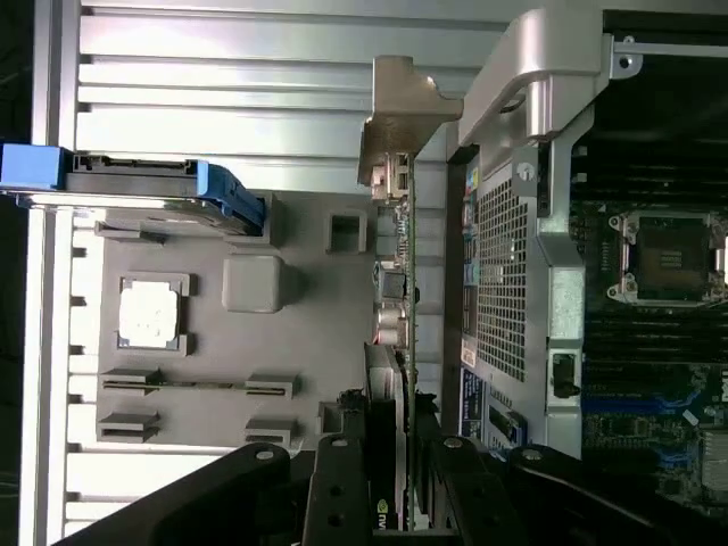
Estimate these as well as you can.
deeper of point (x=188, y=402) and point (x=519, y=275): point (x=188, y=402)
straight-line distance point (x=308, y=298) to point (x=438, y=172) (millimeters): 149
viewer distance to point (x=438, y=172) (millimeters): 369
distance from camera to point (x=354, y=412) (millimeters): 134
viewer distance to point (x=308, y=298) (millimeters): 363
